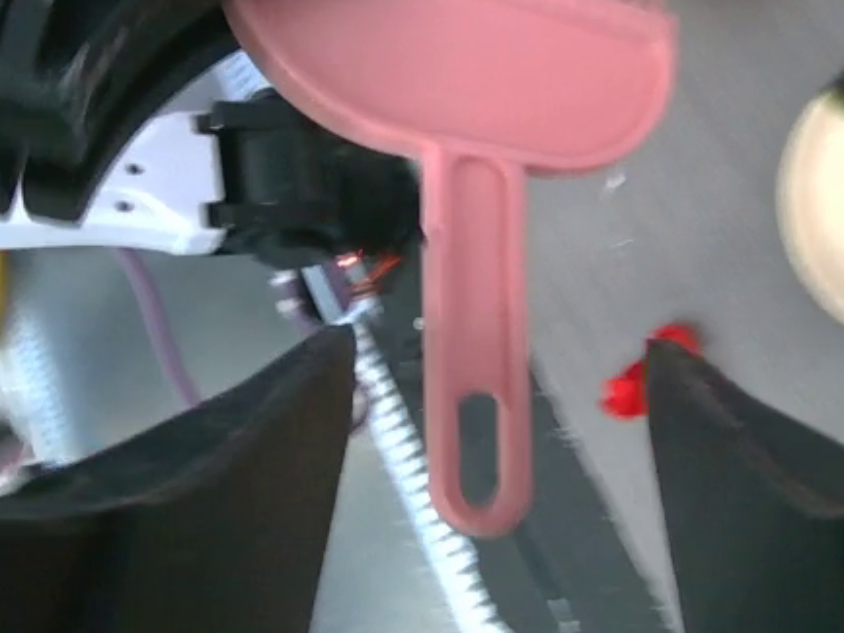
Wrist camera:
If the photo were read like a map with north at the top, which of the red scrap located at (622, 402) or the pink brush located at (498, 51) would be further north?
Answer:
The pink brush.
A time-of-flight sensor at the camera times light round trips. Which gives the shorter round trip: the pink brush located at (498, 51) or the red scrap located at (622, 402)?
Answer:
The pink brush.
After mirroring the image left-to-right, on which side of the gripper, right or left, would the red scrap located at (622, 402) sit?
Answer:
Left.
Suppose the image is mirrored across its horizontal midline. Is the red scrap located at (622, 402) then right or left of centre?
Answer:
Right.
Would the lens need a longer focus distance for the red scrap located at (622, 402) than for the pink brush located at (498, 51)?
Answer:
Yes.
